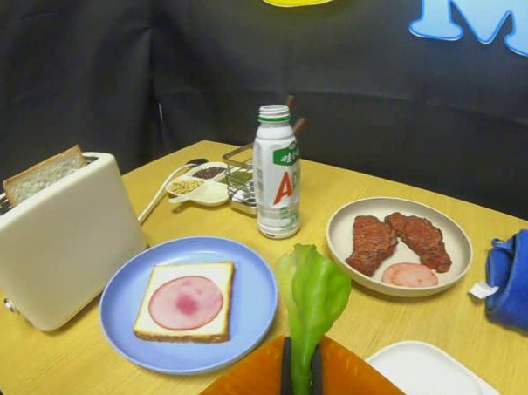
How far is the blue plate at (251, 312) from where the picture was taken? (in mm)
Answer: 274 mm or so.
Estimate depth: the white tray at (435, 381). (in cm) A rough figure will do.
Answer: Somewhere near 19 cm.
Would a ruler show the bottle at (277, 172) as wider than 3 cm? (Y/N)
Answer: Y
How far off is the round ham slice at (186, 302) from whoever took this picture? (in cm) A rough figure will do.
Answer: About 27 cm.
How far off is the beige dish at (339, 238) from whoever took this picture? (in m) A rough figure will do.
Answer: Approximately 0.40 m.
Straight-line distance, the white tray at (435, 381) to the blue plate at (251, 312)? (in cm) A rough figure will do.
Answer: My estimate is 20 cm.
